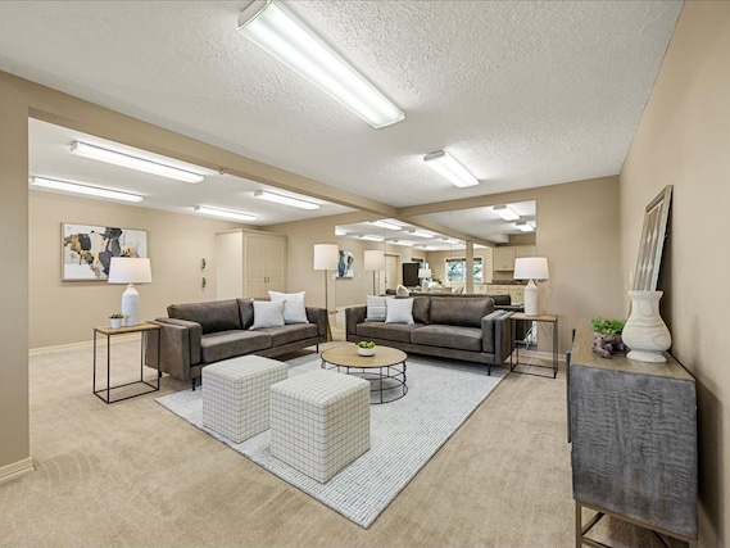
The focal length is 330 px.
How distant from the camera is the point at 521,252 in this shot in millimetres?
9020

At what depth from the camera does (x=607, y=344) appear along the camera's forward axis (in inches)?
64.7

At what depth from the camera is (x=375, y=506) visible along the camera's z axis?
171 cm

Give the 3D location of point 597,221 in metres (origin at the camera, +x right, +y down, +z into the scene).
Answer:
(2.95, -0.67, 4.44)

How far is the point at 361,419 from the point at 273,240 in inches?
230

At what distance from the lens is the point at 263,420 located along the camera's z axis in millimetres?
2482

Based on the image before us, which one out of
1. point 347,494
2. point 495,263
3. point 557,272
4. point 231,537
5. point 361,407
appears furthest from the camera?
point 495,263

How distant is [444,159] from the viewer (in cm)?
353

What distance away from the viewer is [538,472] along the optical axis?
6.79 feet

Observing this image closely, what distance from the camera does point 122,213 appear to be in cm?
563

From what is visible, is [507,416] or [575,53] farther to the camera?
[507,416]

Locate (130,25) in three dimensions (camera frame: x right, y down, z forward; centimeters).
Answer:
(-119, -125, 161)

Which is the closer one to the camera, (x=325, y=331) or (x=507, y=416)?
(x=507, y=416)

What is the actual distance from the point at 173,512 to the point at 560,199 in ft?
17.2

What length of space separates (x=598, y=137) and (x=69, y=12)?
3.92 m

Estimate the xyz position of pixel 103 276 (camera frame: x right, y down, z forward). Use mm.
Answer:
(-4451, 48, 5371)

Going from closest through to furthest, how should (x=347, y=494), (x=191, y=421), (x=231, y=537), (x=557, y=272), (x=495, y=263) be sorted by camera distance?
(x=231, y=537)
(x=347, y=494)
(x=191, y=421)
(x=557, y=272)
(x=495, y=263)

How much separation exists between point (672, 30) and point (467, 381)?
3.09 m

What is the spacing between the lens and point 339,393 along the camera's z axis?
6.72ft

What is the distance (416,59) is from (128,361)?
195 inches

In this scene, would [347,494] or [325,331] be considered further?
[325,331]

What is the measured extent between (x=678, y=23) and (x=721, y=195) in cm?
110

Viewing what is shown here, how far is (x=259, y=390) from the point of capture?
2.44 meters
